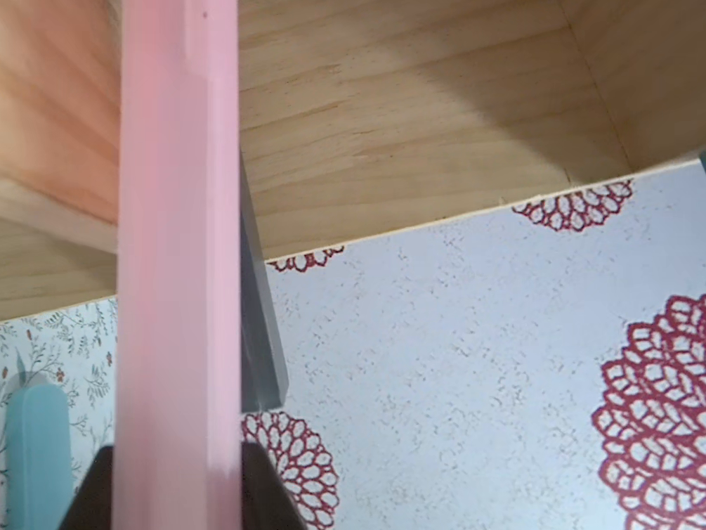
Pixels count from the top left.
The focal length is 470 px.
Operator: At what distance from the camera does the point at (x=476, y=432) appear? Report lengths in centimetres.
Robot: The distance from the camera to the point at (x=476, y=432) is 72.7 cm.
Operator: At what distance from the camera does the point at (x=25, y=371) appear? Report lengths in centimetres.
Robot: The point at (x=25, y=371) appears at a camera distance of 35.4 cm.
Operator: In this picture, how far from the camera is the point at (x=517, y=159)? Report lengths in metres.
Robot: The distance between the lens and the point at (x=517, y=159) is 0.255 m.
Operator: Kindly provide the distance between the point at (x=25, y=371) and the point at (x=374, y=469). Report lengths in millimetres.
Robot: The Euclidean distance from the point at (x=25, y=371) to the point at (x=374, y=469) measures 491 mm.
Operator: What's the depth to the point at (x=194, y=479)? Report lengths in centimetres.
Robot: The point at (x=194, y=479) appears at a camera distance of 6.2 cm.
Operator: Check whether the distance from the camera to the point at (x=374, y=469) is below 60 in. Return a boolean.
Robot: true
